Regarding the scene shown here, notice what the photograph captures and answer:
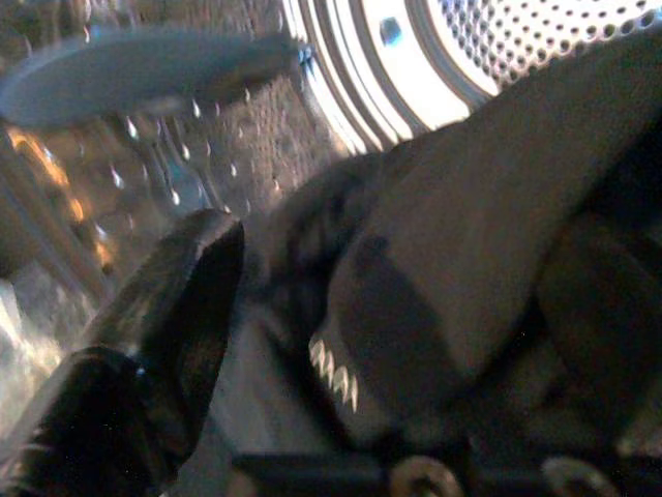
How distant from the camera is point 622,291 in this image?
68mm

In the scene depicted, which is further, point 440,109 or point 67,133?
point 440,109

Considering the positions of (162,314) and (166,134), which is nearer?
(162,314)

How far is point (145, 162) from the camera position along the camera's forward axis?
320 millimetres

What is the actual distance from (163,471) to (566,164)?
8.4 cm

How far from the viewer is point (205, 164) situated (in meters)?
0.37

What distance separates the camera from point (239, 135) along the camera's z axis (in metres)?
0.41

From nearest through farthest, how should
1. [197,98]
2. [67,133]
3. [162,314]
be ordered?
[162,314] < [67,133] < [197,98]

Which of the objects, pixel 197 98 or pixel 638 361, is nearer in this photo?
pixel 638 361

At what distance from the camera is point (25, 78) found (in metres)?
0.25

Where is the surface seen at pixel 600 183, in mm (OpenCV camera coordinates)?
(48, -10, 75)

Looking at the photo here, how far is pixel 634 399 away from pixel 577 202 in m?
0.03

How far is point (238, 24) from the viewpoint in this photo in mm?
424

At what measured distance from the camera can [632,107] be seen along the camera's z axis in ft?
0.24

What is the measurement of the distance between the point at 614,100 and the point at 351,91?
0.43 meters

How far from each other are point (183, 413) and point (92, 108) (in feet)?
0.96

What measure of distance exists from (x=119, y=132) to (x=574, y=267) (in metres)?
0.32

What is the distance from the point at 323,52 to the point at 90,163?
0.29 metres

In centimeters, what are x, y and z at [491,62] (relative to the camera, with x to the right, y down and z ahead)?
(16.5, -18.5, 43.1)

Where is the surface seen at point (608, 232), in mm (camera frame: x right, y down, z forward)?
(48, -2, 72)

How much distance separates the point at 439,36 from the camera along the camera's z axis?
0.44m

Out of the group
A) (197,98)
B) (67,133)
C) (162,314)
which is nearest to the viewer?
(162,314)

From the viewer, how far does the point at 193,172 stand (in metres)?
0.35
